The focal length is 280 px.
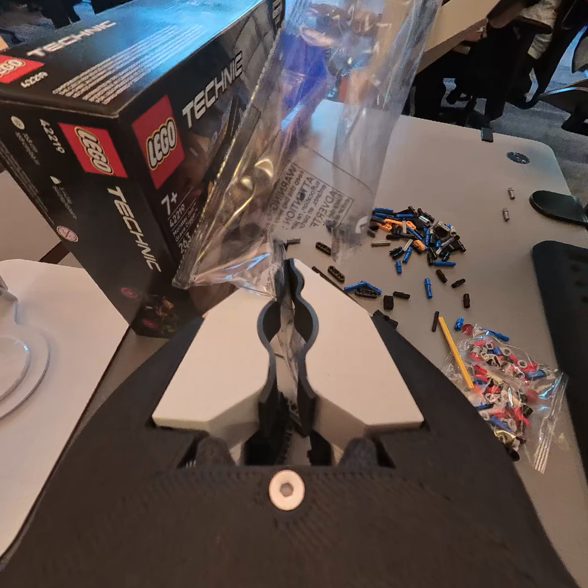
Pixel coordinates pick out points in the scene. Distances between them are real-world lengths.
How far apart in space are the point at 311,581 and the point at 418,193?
0.44 m

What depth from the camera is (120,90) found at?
4.30 inches

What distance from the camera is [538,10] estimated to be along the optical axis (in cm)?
124.5

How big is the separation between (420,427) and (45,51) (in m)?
0.20

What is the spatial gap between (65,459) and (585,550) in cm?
30.5

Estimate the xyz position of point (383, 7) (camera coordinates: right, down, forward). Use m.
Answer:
(0.032, -0.104, 0.103)

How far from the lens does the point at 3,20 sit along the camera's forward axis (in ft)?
9.03

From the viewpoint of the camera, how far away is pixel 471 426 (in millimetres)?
64

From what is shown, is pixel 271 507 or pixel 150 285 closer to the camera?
pixel 271 507

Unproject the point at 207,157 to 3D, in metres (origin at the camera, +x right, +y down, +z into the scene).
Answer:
(-0.053, -0.083, 0.171)

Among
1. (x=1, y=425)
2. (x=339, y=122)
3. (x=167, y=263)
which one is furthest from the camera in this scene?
(x=1, y=425)

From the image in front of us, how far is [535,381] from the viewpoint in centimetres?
25.2

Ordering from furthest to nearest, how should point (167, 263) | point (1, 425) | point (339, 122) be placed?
point (1, 425)
point (167, 263)
point (339, 122)

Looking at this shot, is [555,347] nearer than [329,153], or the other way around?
[329,153]

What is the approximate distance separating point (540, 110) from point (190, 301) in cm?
326.2

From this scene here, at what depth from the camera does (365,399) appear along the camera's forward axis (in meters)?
0.07

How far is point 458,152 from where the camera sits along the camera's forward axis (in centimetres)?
47.6

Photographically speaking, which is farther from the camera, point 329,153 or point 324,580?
point 329,153

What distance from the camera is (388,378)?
2.94 inches

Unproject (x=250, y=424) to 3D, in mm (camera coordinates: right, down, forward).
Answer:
(-11, 32, 70)

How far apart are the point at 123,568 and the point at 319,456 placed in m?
0.19

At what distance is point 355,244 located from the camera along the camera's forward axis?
14.0cm

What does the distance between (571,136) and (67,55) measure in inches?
119.47
